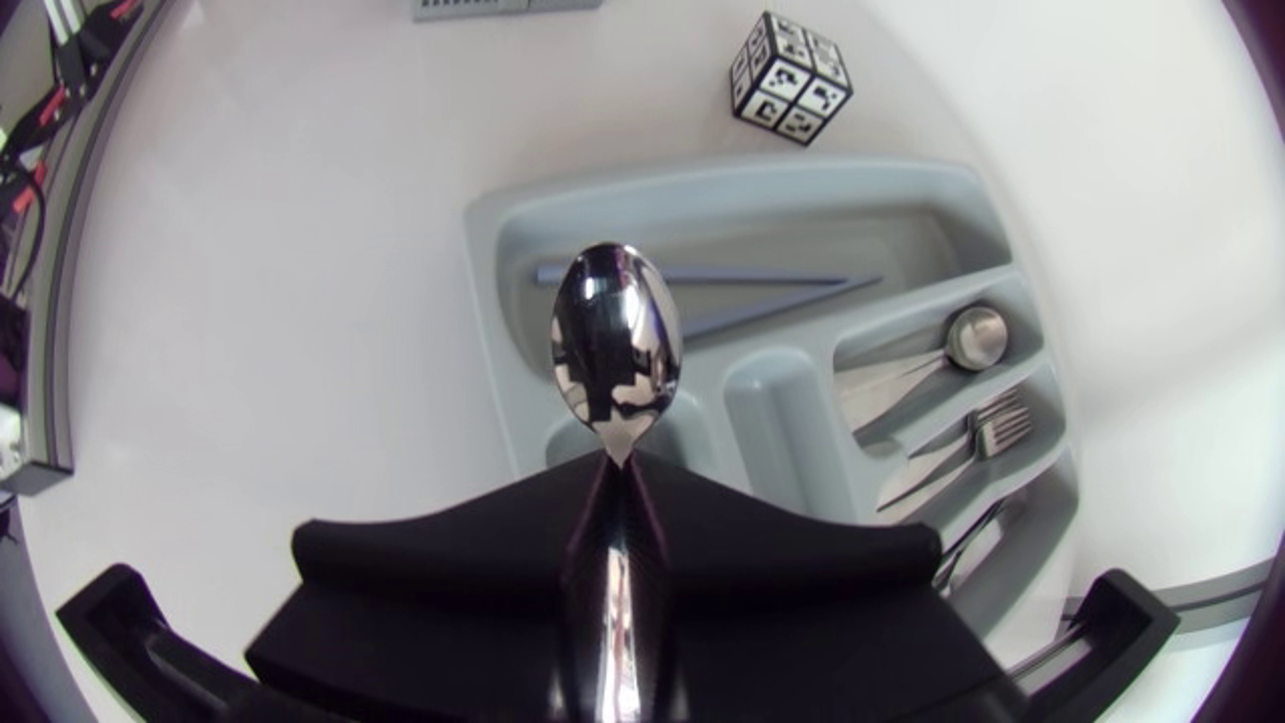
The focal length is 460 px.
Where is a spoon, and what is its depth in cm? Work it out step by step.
Pixel: (617, 334)
Opposite edges: (553, 355), (681, 355)
Apparent size = 681 − 553 = 128 px
True size ≈ 2.8 cm
Distance from the camera = focal length × true size ÷ apparent size = 460 × 2.8 ÷ 128 = 10.1 cm
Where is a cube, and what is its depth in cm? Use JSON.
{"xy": [792, 87], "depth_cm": 23.9}
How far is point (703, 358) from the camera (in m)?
0.16
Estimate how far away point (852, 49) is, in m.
0.38
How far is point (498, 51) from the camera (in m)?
0.24
